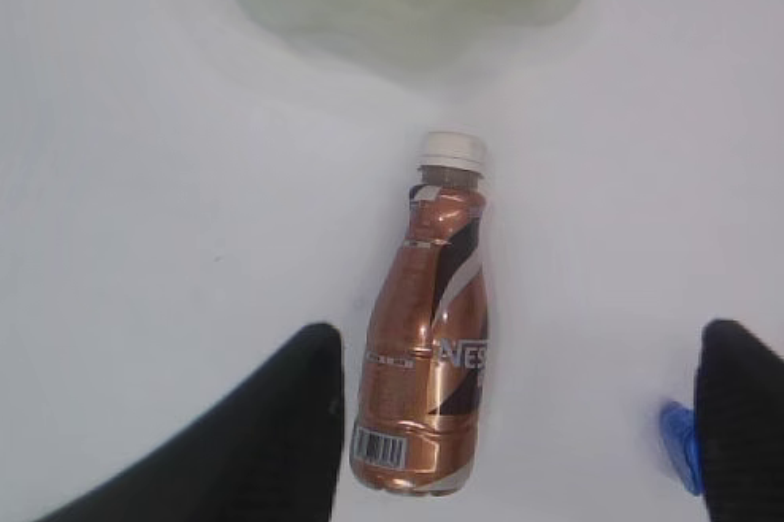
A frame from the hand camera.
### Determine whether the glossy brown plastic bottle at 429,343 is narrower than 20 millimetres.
no

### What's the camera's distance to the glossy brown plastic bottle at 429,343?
34.8 centimetres

